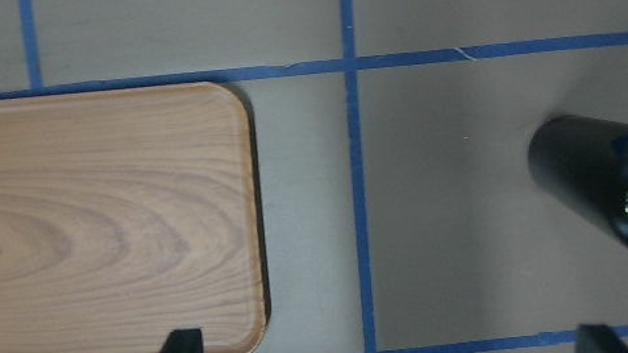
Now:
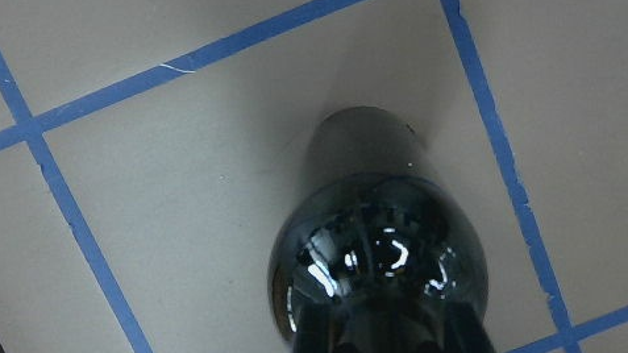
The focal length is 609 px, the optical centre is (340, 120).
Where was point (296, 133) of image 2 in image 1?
[528, 123]
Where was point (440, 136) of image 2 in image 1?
hidden
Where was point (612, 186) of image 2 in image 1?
out of view
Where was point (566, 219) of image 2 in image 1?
out of view
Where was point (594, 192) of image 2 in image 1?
out of view
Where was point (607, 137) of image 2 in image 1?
out of view
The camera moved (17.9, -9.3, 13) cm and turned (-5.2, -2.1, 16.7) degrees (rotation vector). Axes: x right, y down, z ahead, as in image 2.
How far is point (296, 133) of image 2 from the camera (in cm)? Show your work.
In image 1: (528, 123)
Lens distortion: small
With the camera's turn undone = (528, 123) rotated by (5.2, 2.1, -16.7) degrees = (539, 9)
Disparity in x = 539 - 296 = 243 px
Pixels from centre = 539 - 340 = 199 px
Depth = (focal length · move right - pixels from centre · move ahead) / disparity = (609 · 17.9 - 199 · 13) / 243 = (10901.1 - 2587) / 243 = 8314.1 / 243 = 34.2 cm
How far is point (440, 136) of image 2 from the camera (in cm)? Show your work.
In image 1: hidden, so can't triangulate
Depth by eye ≈ 34.6 cm
